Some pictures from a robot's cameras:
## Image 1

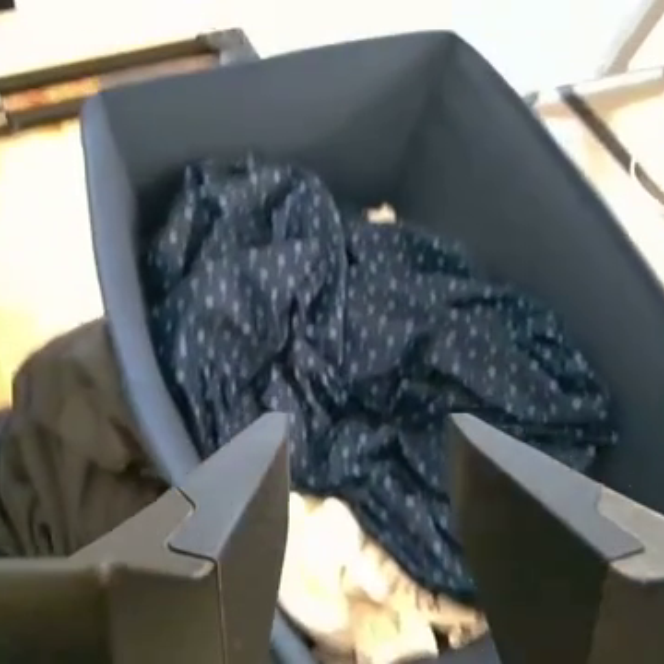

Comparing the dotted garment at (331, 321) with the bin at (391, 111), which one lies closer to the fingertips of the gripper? The dotted garment.
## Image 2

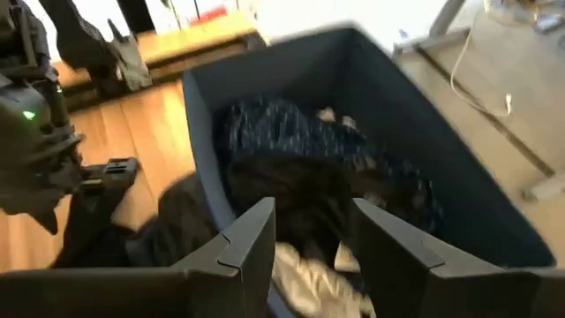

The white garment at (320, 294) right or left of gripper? Right.
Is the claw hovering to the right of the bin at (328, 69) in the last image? No.
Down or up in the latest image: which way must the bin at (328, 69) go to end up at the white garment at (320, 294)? Down.
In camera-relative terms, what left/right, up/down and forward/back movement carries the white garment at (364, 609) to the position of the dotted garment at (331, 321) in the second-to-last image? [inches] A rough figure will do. 1 inch left, 7 inches up, 2 inches forward.
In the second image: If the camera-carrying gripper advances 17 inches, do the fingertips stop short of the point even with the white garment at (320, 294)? No.
